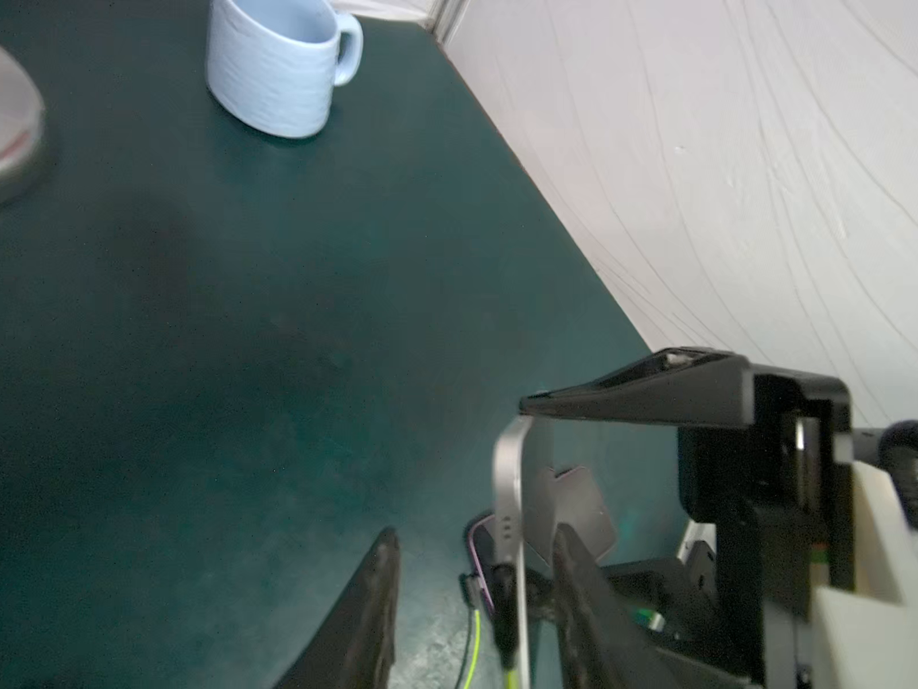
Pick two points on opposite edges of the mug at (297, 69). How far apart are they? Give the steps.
Real size ≈ 13.0 cm
Edges: (206, 69), (356, 69)
Apparent size = 356 - 206 = 150 px
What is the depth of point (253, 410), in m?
0.26
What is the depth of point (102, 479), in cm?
20.9
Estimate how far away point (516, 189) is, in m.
0.52
